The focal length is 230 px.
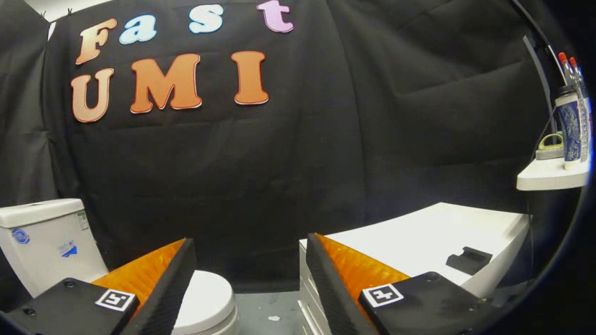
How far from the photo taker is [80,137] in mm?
904

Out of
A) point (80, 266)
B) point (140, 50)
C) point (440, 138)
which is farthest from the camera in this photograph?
point (140, 50)

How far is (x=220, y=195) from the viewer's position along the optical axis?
43.64 inches

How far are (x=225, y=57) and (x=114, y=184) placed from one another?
1.015m

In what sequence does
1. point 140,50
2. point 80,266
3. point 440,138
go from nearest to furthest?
1. point 80,266
2. point 440,138
3. point 140,50

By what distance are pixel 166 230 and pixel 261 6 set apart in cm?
160.4

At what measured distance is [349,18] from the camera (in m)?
1.095

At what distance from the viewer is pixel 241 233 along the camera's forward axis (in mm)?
1140

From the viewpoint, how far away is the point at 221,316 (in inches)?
17.12

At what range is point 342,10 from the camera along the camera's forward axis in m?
1.114

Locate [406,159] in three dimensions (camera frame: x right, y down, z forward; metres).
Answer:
(0.513, -0.029, 1.020)

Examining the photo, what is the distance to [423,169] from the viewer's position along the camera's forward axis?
0.948 meters

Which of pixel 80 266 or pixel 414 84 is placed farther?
pixel 414 84

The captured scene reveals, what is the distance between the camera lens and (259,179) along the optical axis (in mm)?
1150

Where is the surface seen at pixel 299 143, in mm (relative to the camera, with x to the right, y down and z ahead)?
(11, -138, 1188)

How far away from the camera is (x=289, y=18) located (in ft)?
3.760

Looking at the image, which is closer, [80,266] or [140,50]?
[80,266]

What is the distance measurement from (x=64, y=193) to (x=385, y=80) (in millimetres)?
1961

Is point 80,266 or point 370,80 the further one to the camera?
point 370,80

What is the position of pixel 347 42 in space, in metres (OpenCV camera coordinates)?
(0.323, -0.809, 1.163)

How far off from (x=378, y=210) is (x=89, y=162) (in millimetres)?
1634

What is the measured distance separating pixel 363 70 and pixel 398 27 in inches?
13.66

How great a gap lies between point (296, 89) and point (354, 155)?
1.658 feet
